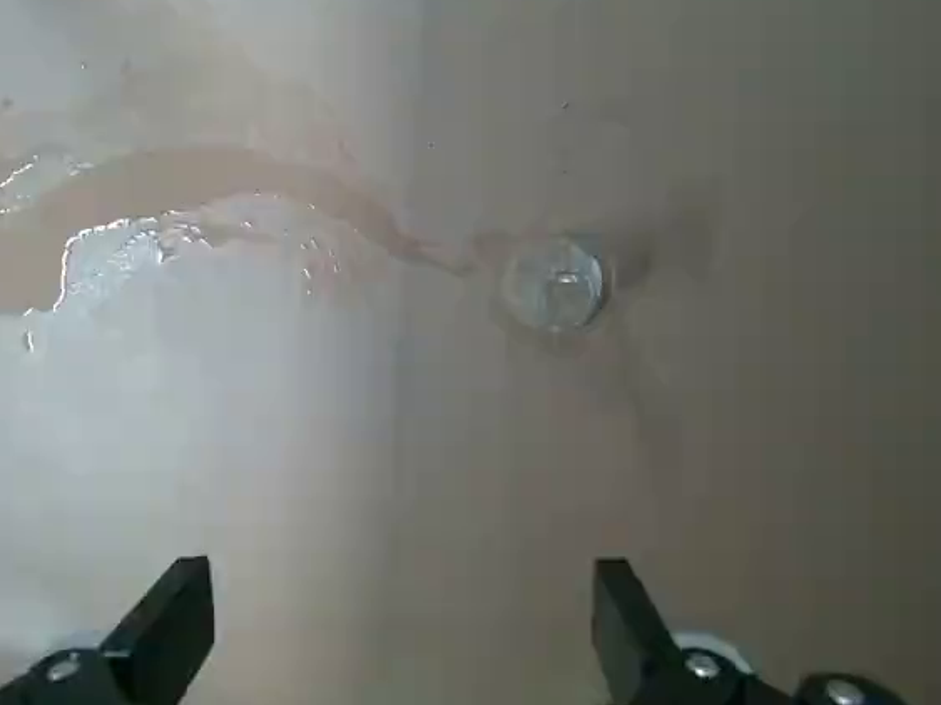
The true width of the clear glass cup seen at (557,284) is 95mm.
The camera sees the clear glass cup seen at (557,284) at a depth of 592mm.
